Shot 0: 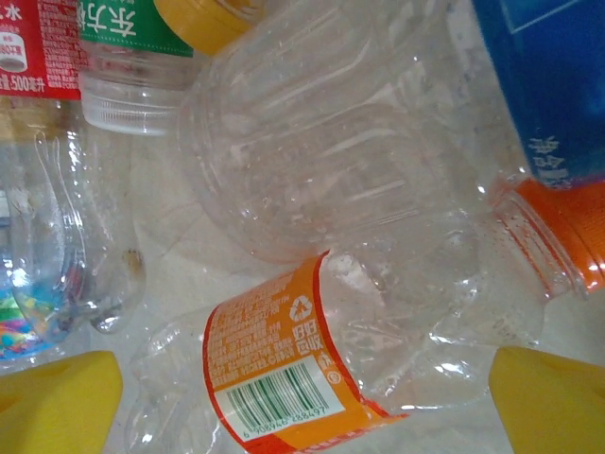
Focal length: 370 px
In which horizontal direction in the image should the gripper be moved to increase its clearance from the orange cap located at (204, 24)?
Right
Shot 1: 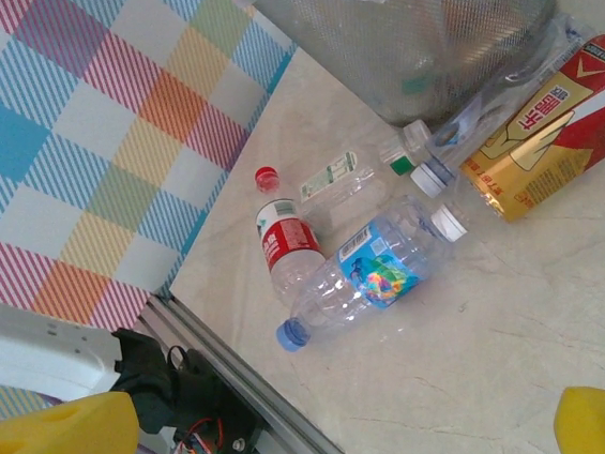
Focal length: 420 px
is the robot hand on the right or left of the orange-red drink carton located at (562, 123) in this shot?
Left
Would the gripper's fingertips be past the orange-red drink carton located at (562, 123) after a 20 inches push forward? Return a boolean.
True
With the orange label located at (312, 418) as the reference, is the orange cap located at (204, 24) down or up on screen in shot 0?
Up
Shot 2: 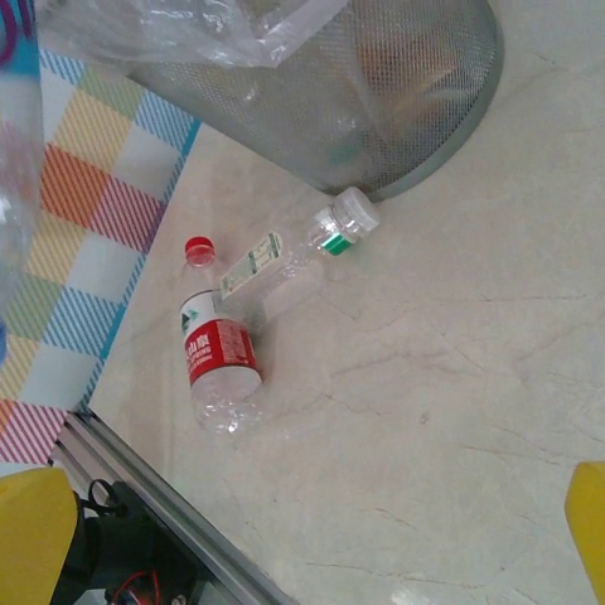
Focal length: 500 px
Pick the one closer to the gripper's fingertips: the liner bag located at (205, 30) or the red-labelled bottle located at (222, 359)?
The liner bag
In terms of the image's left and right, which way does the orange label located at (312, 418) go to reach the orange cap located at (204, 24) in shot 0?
Left
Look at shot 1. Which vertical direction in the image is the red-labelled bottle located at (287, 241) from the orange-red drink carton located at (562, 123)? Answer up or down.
Down
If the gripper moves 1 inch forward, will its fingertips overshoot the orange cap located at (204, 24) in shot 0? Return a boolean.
False
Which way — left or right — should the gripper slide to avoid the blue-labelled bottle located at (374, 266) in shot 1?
Left
